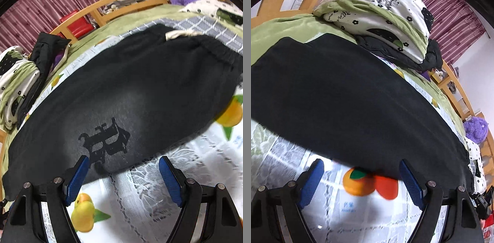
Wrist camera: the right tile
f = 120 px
Prompt: How far is the black pants seen at (x=345, y=96) away from the dark jacket seen at (x=427, y=58)? Answer in a sentence.
Response: That's roughly 0.650m.

Prompt: Distance, point (x=404, y=168) to the fruit-printed bed sheet seen at (x=275, y=164)? Tell me briefly.
Response: Around 0.124m.

Prompt: Give me the depth of the fruit-printed bed sheet seen at (x=275, y=164). Answer in a sentence.
Response: I'd estimate 0.075m.

Prompt: which is nearer, the black pants seen at (x=345, y=96) or the dark jacket seen at (x=427, y=58)
Tell me briefly.
Response: Going with the black pants.

Prompt: Now determine: point (x=310, y=206) or point (x=378, y=95), which is farther from the camera? Answer in a sentence.
Response: I'd go with point (x=378, y=95).

Prompt: Would you say point (x=454, y=80) or point (x=352, y=117) is farther from the camera? Answer in a sentence.
Response: Point (x=454, y=80) is farther.

Prompt: Please compare point (x=323, y=208) and point (x=398, y=184) and say which is nearer to the camera. Tell me briefly.
Response: Point (x=323, y=208), I think.

Prompt: Could you tell me how far apart point (x=454, y=80) and point (x=378, y=95) really are? Answer in a sentence.
Response: I get 1.165m.

